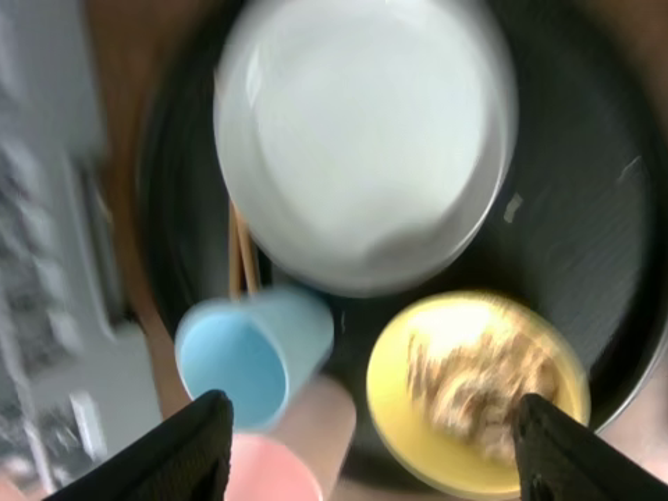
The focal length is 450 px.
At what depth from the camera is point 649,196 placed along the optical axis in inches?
8.76

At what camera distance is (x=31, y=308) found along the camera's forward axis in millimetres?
338

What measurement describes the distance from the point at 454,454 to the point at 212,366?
15.6 cm

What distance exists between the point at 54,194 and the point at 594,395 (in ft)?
1.280

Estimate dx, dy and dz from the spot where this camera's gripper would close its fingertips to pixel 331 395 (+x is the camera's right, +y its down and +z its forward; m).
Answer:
(-0.008, 0.070, 0.230)

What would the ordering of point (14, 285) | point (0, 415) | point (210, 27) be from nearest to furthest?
point (210, 27)
point (14, 285)
point (0, 415)

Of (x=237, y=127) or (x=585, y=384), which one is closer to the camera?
(x=585, y=384)

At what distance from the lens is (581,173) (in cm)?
23.4

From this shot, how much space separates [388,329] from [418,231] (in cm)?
6.6

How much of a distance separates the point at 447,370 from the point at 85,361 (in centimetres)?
27.9

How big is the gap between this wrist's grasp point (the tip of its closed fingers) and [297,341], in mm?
174

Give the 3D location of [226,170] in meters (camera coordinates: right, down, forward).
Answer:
(-0.070, -0.053, 0.306)

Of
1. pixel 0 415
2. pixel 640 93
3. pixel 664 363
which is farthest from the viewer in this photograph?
pixel 0 415

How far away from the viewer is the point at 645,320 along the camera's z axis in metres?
0.237

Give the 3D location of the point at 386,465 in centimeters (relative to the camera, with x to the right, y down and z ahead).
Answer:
(4.0, 16.0, 33.4)

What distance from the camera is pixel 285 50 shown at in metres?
0.280

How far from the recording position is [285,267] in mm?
329

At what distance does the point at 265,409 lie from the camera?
0.277 metres

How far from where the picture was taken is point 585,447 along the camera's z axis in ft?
0.215

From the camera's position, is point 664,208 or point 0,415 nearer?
point 664,208

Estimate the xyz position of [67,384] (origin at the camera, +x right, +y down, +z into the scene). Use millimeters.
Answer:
(-199, 101, 355)

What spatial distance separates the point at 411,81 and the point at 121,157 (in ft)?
0.805

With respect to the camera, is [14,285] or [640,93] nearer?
[640,93]

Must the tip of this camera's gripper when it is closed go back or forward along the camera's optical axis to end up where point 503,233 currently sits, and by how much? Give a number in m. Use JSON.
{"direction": "forward", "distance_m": 0.165}

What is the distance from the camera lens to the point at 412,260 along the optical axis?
11.17 inches

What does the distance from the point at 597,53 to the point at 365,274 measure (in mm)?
180

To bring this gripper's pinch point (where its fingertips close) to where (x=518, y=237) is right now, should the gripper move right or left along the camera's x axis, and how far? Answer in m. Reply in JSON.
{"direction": "right", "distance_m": 0.100}
